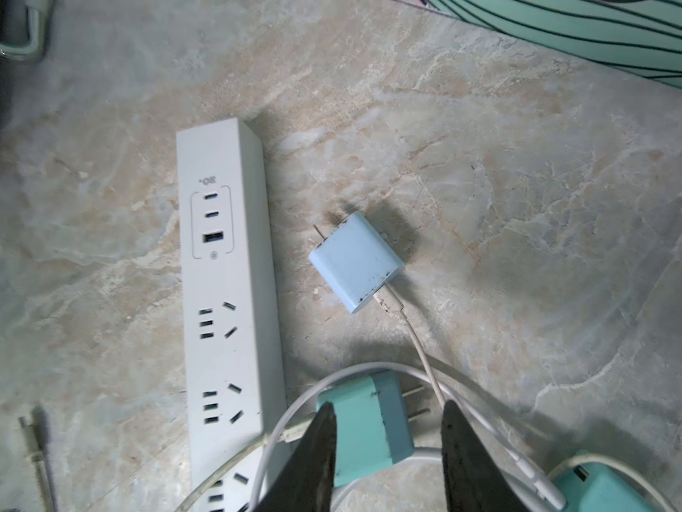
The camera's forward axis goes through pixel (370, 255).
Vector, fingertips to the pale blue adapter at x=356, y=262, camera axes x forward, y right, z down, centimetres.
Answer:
[7.6, -1.6, -4.6]
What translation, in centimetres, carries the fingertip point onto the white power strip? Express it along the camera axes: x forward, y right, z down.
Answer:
[6.7, -8.3, 2.7]
